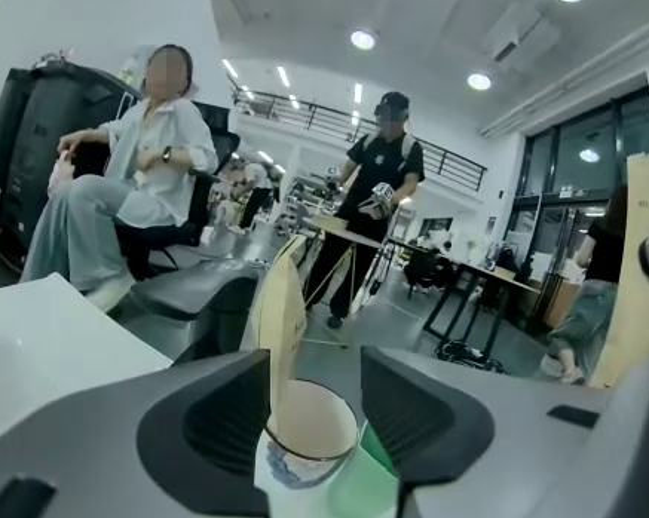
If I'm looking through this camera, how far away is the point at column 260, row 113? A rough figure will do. 5.8 m
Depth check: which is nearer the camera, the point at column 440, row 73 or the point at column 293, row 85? the point at column 440, row 73
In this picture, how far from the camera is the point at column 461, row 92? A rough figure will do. 4.4 m
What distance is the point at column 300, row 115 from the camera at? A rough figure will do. 5.8 m
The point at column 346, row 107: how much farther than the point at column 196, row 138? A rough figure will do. 5.1 m
